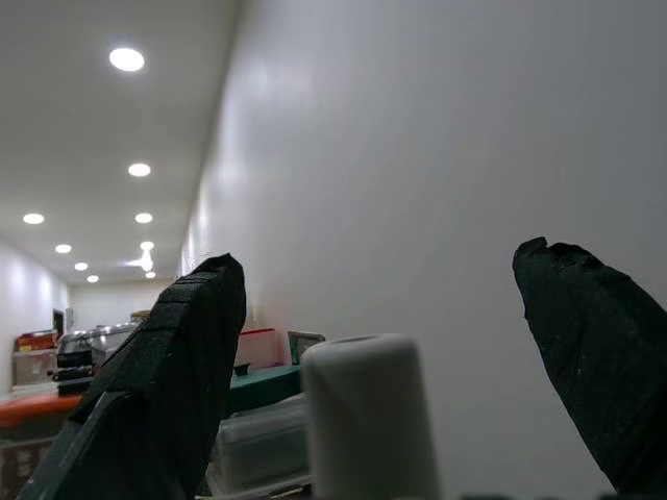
What's the range from the camera to the surface at (634, 388)?
=> About 66 mm.
I want to know how far the surface at (152, 340) is from the camera.
=> About 67 mm.
Tell me whether the surface at (254, 413) is closer to the camera than the surface at (143, 332). (Y/N)
=> N.
How far is the surface at (499, 61) from where the picture was taken?
=> About 524 mm.
Next: the surface at (539, 246) or the surface at (514, 43), which is closer to the camera?
=> The surface at (539, 246).
